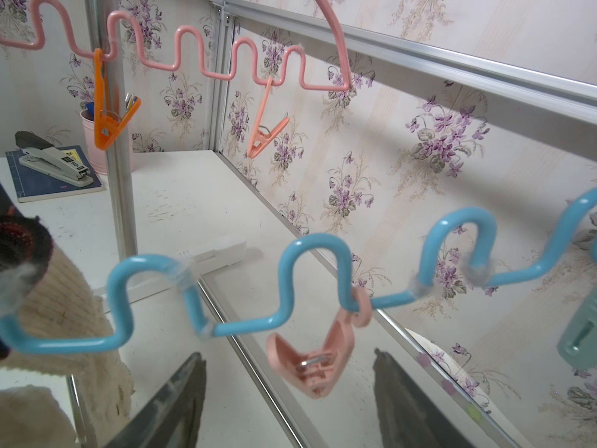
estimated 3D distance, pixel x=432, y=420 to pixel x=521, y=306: 45 cm.
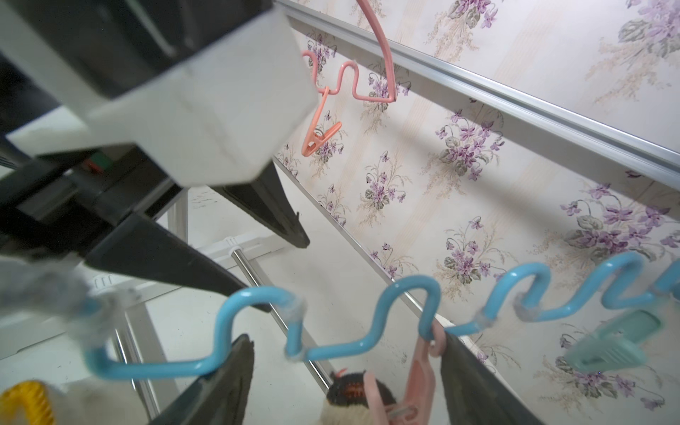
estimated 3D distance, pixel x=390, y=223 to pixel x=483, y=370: 52 cm.
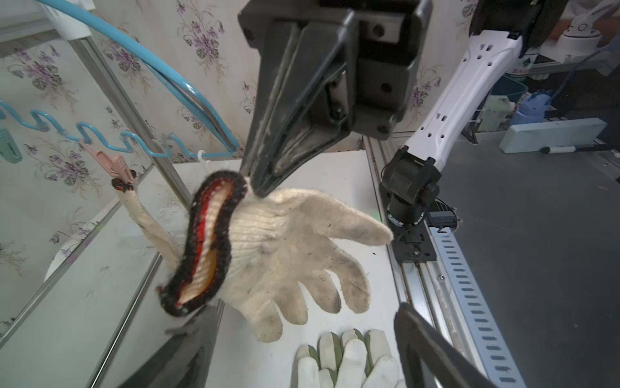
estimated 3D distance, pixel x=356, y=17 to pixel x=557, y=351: 46 cm.
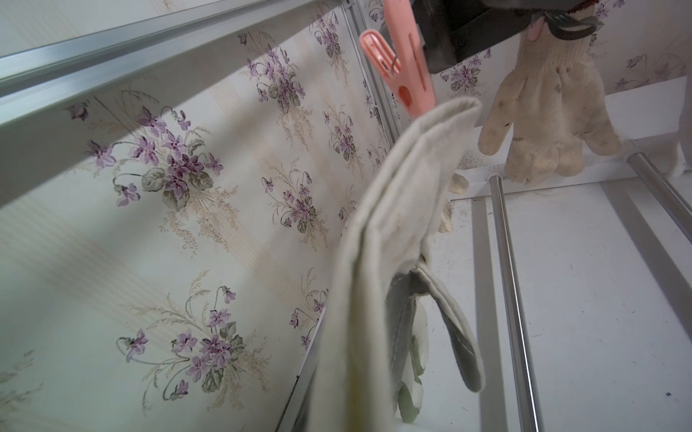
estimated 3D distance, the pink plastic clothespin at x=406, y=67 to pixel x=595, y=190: 40 cm.
